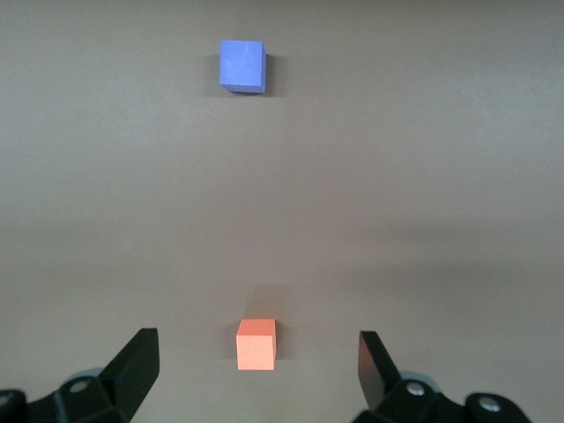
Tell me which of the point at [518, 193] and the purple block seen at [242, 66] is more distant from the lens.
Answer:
The point at [518, 193].
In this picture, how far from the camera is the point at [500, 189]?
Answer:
21.8 inches.
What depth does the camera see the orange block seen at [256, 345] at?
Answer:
22.1 inches.
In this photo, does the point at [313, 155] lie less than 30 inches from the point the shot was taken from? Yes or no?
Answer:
Yes.
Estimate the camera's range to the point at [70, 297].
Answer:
24.4 inches.
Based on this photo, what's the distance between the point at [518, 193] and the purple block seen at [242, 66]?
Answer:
19.0 inches.
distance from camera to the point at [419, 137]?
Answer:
21.4 inches.
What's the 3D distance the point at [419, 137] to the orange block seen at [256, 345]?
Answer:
16.9 inches.
